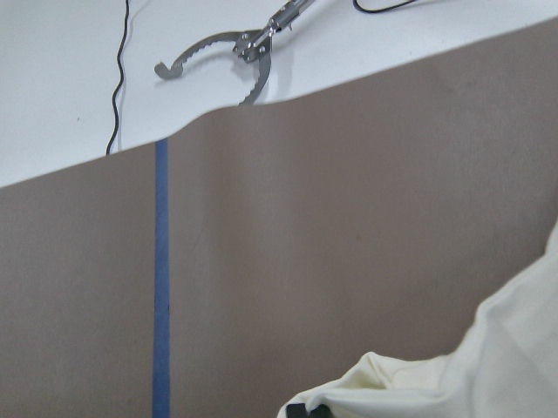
Prompt: How far does pixel 120,199 lie from the point of view of this shot? Use millimetres.
Response: 282 millimeters, roughly.

Prompt: Pick the farther one: pixel 325,342 or pixel 37,326.
Response: The farther one is pixel 37,326.

Prompt: Kindly provide the distance between pixel 325,342 and pixel 120,199. Use millimetres.
Response: About 171 millimeters apart.

